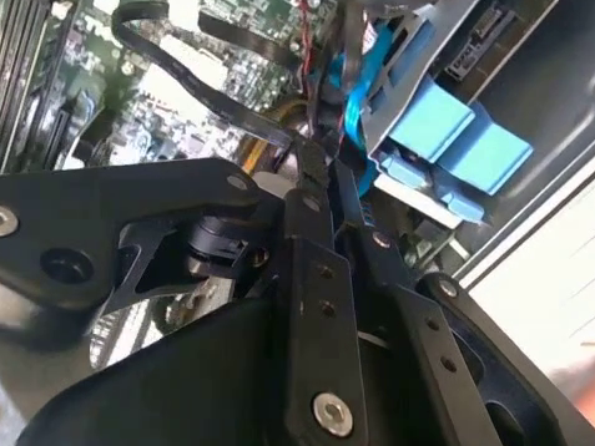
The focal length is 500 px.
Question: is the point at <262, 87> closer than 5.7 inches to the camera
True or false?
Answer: False

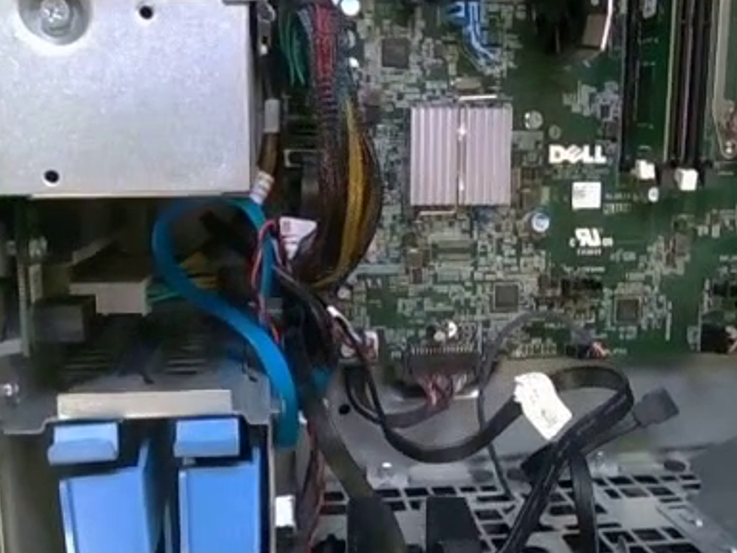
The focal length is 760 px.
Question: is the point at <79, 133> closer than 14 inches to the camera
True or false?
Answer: True

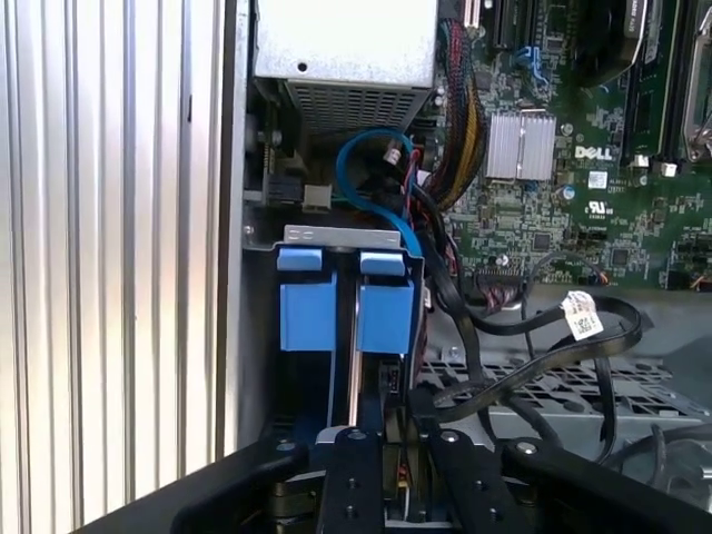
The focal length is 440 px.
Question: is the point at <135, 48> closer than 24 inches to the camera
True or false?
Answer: True

